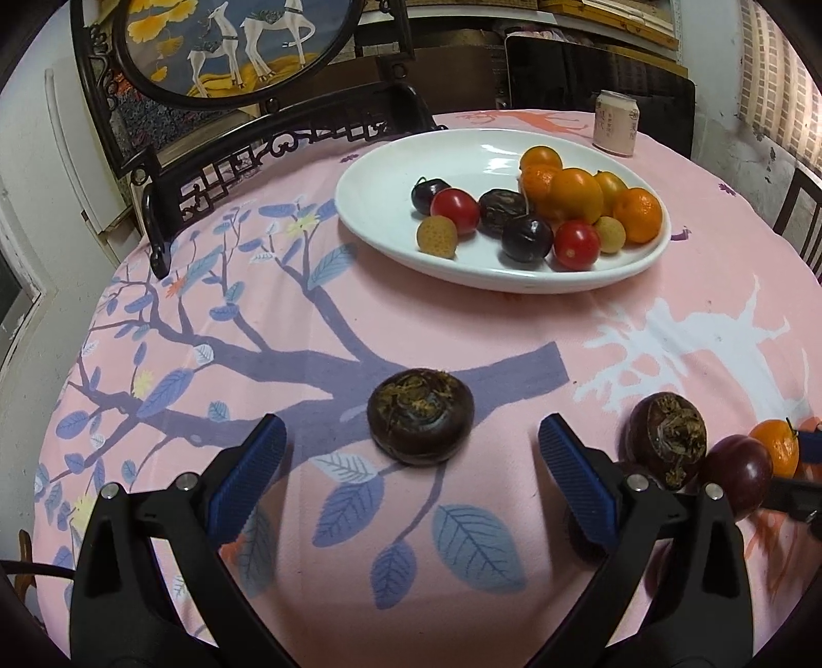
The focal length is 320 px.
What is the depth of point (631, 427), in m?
0.103
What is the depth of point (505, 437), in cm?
12.2
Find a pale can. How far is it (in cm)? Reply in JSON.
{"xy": [617, 112], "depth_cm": 27.6}
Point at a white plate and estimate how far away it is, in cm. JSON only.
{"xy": [478, 161], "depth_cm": 28.4}
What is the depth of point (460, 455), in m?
0.119
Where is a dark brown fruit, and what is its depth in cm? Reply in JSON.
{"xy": [421, 411], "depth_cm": 11.0}
